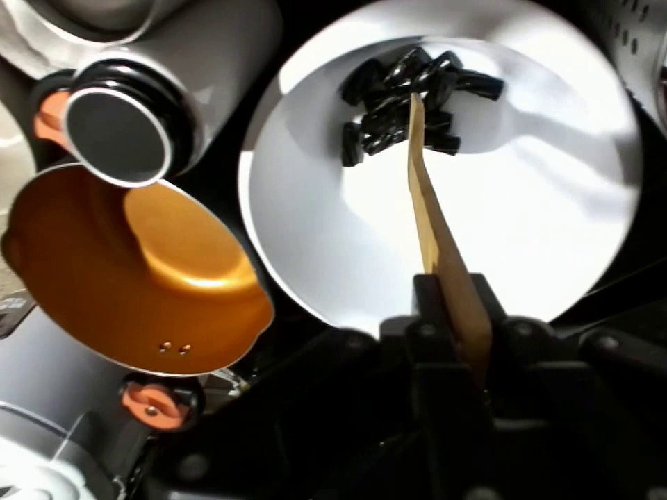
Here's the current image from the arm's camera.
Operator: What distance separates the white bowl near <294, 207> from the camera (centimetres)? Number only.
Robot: 43.1
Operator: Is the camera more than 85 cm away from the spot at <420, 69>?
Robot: nope
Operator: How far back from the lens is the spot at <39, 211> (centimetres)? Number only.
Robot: 45.3
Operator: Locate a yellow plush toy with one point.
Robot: not found
